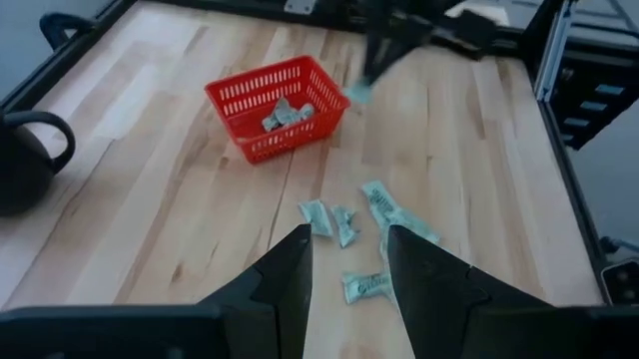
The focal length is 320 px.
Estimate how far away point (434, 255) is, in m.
0.08
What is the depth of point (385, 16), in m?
0.31
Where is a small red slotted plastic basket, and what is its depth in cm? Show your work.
Position in the image: (245, 94)
Opposite edges: (266, 66), (296, 147)
Apparent size = √((296 - 266)² + (147 - 66)²) = 86 px
Physical size ≈ 11.8 cm
Depth = focal length × physical size / apparent size = 320 × 11.8 / 86 = 43.9 cm
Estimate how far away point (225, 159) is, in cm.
40.6
